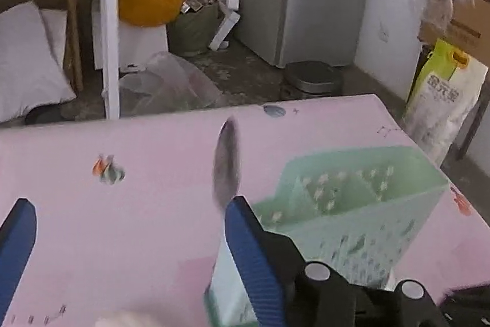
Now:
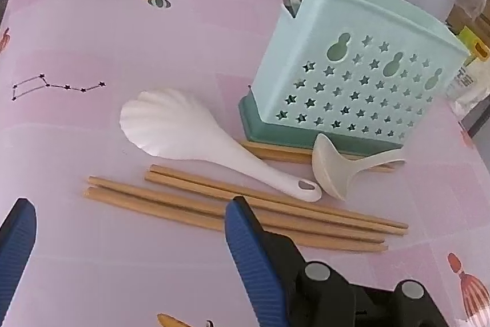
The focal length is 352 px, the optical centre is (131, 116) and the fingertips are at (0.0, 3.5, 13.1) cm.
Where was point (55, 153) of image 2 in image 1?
out of view
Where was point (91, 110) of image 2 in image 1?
out of view
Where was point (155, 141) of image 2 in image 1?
out of view
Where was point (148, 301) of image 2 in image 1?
out of view
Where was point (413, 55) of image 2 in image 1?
[381, 226]
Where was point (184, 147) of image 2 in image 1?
out of view
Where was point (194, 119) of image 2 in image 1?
out of view
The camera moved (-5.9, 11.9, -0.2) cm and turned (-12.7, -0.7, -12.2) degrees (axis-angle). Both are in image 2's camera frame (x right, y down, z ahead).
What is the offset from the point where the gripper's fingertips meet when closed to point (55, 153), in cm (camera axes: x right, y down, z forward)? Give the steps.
Match in image 1: out of view, so can't triangulate
Depth ~ 24.5 cm
Right of the camera = (x - centre x) * depth / focal length = (55 - 131) * 24.5 / 352 = -5.3 cm
Down from the camera = (y - centre y) * depth / focal length = (153 - 116) * 24.5 / 352 = 2.6 cm
Offset = (right, down, depth) - fingertips = (-5.3, 2.6, 24.5) - (0.0, 3.5, 13.1) = (-5.3, -0.9, 11.4) cm
If I closed now, would that point be between the fingertips? no
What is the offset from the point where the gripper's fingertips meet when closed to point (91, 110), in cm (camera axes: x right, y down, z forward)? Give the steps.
Match in image 1: out of view, so can't triangulate
Depth ~ 28.1 cm
Right of the camera = (x - centre x) * depth / focal length = (91 - 131) * 28.1 / 352 = -3.2 cm
Down from the camera = (y - centre y) * depth / focal length = (110 - 116) * 28.1 / 352 = -0.5 cm
Offset = (right, down, depth) - fingertips = (-3.2, -0.5, 28.1) - (0.0, 3.5, 13.1) = (-3.2, -4.0, 15.0) cm
If I closed now, would that point be between the fingertips? no
